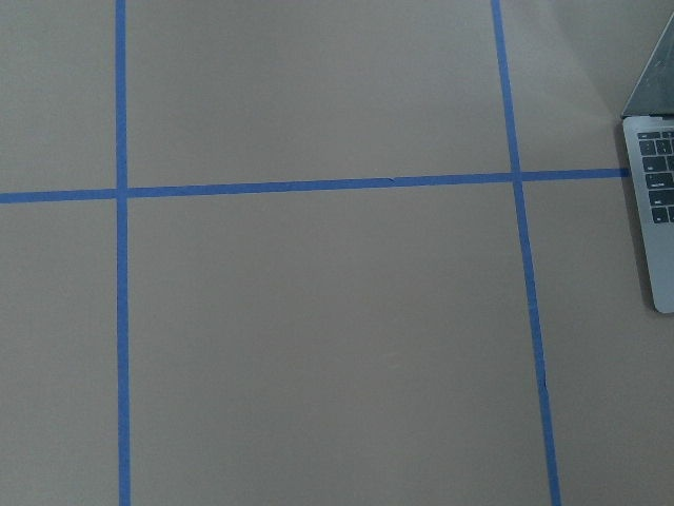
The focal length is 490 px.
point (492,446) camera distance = 47.9 cm
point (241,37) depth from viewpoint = 51.4 cm
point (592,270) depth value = 51.2 cm
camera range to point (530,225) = 51.3 cm
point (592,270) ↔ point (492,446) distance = 20.9 cm
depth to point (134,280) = 47.2 cm
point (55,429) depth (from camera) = 44.8 cm
